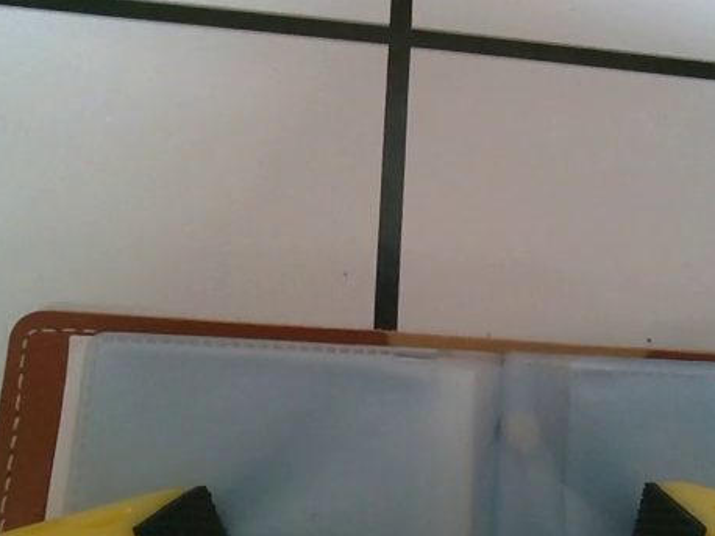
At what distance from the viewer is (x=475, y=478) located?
92 millimetres

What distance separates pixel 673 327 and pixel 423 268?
4.3cm

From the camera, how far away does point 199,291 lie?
0.312 feet

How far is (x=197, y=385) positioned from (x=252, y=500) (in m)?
0.018

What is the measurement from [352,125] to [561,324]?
0.153 feet

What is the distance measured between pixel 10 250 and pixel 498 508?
83mm

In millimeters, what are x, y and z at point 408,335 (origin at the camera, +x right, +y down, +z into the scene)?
(8, 11, 96)

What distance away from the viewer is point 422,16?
105 mm

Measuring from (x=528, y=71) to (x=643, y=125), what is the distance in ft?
0.073

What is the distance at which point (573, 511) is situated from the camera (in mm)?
92

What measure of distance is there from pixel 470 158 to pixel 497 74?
0.016 m

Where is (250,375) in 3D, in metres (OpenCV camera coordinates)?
(-0.016, 0.016, 0.092)

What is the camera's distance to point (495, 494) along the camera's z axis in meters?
0.093

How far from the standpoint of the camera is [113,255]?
0.095 meters

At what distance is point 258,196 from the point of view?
0.098m

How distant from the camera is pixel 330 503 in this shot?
8.9 cm

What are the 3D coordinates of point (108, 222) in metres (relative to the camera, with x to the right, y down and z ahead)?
(-0.037, -0.007, 0.096)

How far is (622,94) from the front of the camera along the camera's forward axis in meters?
0.105
